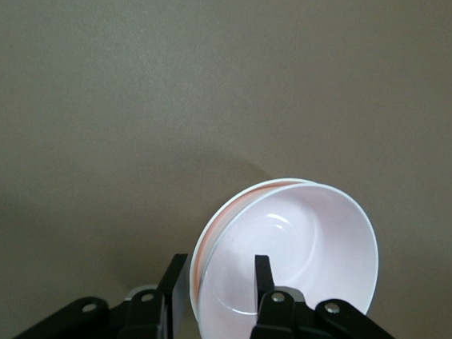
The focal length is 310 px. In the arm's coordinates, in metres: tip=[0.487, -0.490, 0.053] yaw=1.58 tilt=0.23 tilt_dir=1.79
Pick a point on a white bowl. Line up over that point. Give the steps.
White bowl: pixel (222, 227)
Where the gripper would land: (210, 245)
Gap right in the image ≈ 0.002 m
Gap up in the image ≈ 0.021 m
Image right, in the arm's axes = (cos(yaw), sin(yaw)) = (cos(1.58), sin(1.58)) = (-0.009, 1.000)
Image up, in the arm's axes = (-sin(yaw), cos(yaw)) = (-1.000, -0.009)
Move = gap right × image right + gap up × image up = 0.002 × (-0.009, 1.000) + 0.021 × (-1.000, -0.009) = (-0.021, 0.002) m
Target = tip + move = (0.487, -0.490) + (-0.021, 0.002) = (0.466, -0.488) m
Length of the move = √((-0.021)² + 0.002²) = 0.021 m
Already lined up (within 0.02 m)? 0.021 ≥ 0.02, so no
